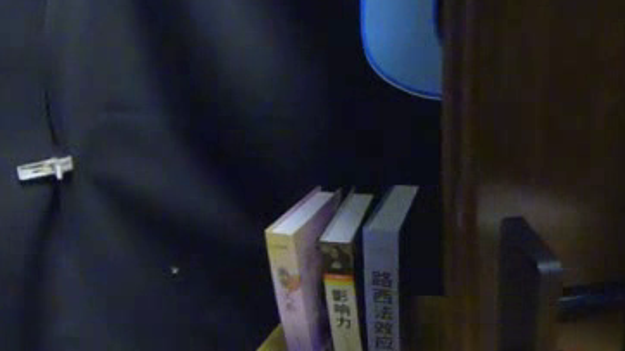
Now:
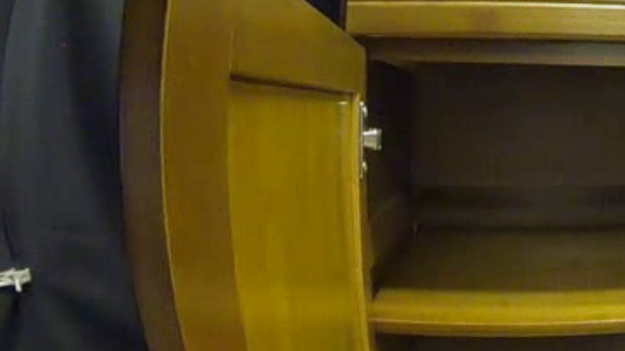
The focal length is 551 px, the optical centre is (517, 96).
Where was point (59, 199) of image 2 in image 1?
[109, 84]
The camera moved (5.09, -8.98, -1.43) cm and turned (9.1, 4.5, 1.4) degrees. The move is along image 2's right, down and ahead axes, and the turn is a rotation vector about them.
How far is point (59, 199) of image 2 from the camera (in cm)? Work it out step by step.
Same point in image 1: (109, 84)
Lens distortion: too large to triangulate
Depth by eye ≈ 66.0 cm
